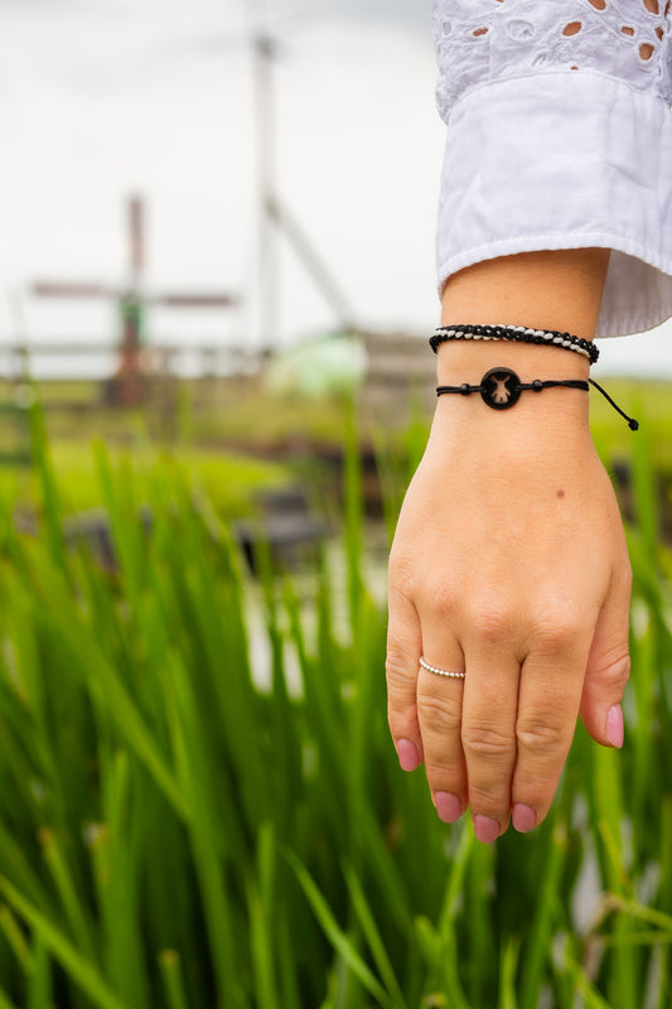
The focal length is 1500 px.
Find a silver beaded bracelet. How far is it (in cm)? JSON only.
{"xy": [516, 337], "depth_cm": 54.4}
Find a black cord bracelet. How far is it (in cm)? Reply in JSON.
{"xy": [512, 389], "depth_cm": 54.4}
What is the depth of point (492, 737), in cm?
56.1
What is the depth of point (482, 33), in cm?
57.6
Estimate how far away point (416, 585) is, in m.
0.553
